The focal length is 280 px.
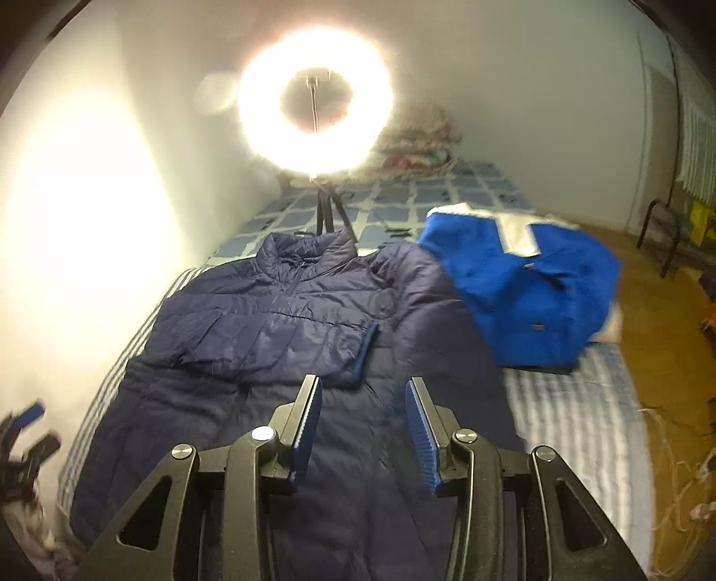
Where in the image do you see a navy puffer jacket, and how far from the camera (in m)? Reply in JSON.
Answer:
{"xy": [251, 356], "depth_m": 0.365}

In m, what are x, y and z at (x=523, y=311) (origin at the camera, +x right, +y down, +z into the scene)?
(0.199, 0.007, 0.297)

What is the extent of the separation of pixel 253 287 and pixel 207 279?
15.2 cm

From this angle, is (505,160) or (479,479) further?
(505,160)

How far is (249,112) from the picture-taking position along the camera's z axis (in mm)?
384

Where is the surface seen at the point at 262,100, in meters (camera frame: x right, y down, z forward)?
(-0.182, -0.378, 0.380)

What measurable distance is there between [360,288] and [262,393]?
226mm

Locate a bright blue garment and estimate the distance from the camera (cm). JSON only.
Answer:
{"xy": [528, 291], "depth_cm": 30.7}

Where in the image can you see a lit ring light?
(314, 100)

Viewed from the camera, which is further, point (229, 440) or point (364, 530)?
point (229, 440)

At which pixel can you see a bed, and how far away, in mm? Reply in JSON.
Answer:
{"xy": [577, 428], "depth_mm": 235}

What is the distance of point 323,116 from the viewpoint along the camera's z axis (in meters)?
0.44

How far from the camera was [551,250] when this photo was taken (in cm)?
33.8

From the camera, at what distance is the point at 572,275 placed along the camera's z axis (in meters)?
0.29

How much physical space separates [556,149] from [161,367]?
185.8cm

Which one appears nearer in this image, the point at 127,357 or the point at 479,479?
the point at 479,479

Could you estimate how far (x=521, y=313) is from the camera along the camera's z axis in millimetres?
297

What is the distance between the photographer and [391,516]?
18.9cm

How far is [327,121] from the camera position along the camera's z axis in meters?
0.44

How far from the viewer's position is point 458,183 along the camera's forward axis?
0.89 m

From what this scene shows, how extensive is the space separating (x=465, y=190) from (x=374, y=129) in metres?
0.51
